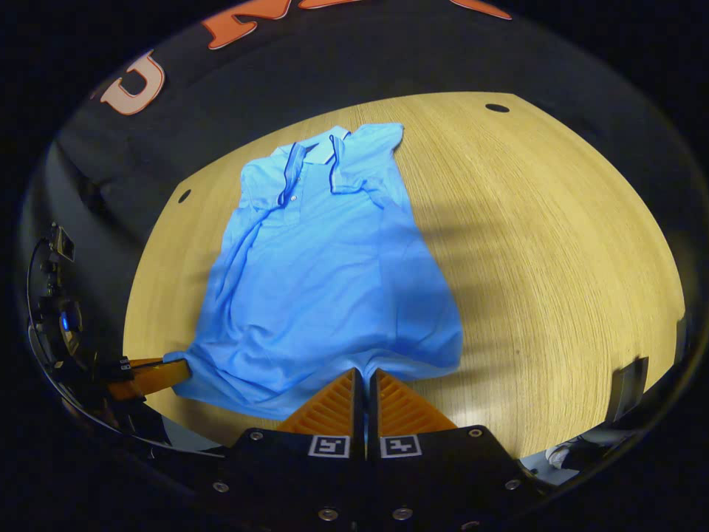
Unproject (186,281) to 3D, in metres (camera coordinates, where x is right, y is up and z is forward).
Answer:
(-0.283, -0.028, 0.324)

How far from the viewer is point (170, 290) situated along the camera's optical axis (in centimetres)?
33.3

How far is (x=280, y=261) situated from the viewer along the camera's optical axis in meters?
0.26

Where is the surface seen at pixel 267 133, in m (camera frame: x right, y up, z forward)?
(-0.238, 0.410, 0.518)

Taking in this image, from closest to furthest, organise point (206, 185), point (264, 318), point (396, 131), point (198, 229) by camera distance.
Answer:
point (264, 318), point (396, 131), point (198, 229), point (206, 185)

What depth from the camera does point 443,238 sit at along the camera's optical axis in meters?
0.22

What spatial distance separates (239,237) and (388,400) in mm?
283

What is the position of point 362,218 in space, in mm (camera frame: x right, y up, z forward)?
(9, 61, 260)

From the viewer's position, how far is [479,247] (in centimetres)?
20.4

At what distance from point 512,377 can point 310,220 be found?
28.3 cm

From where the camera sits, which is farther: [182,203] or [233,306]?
[182,203]

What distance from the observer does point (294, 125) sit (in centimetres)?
49.7

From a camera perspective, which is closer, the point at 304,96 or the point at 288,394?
the point at 288,394

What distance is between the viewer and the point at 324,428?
78 millimetres

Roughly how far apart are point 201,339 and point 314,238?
0.20 meters

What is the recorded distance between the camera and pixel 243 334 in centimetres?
22.6

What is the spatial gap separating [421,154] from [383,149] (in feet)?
0.18

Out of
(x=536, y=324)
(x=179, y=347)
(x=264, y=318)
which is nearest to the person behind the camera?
(x=536, y=324)

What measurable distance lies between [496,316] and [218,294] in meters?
0.30

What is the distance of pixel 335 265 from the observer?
0.24 meters

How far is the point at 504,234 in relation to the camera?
20.0 centimetres

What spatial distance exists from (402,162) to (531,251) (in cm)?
21.4
